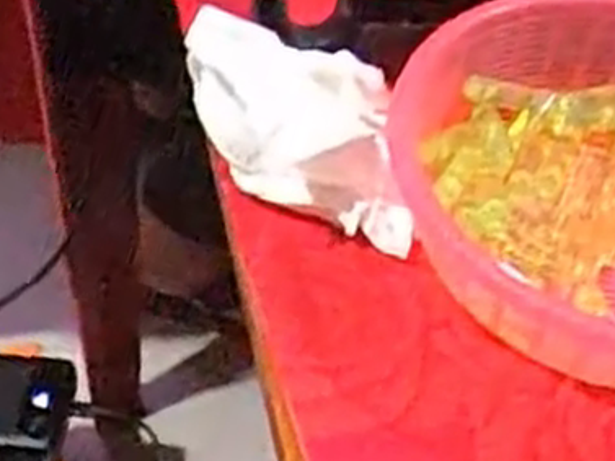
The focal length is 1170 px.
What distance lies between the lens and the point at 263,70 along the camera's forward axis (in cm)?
38.2

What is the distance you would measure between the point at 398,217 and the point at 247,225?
58 millimetres

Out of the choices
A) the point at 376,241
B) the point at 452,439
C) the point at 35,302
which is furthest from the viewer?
the point at 35,302

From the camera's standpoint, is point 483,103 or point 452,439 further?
point 483,103

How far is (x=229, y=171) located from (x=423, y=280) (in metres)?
0.079

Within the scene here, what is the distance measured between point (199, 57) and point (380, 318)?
107 millimetres

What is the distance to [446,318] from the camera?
39.7cm

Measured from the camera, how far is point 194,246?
89.1 cm

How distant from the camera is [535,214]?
428mm

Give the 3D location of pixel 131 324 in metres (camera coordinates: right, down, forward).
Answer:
(-0.148, 0.079, 0.978)

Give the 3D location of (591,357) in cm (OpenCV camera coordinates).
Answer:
(8.7, 3.9, 36.0)

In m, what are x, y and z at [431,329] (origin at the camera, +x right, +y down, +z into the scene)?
(0.042, 0.033, 0.393)

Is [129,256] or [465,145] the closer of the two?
[465,145]

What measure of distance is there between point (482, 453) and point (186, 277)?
572mm

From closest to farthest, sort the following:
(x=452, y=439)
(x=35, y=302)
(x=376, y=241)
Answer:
(x=452, y=439)
(x=376, y=241)
(x=35, y=302)

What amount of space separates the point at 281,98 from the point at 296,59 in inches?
1.02

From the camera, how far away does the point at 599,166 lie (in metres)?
0.446

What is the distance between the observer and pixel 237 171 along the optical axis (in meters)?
0.416

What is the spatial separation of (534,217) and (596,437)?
3.52 inches

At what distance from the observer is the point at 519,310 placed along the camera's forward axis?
1.165 ft

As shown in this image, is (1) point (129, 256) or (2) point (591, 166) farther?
(1) point (129, 256)

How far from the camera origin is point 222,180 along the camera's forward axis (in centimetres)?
42.5

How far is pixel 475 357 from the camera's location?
388 mm
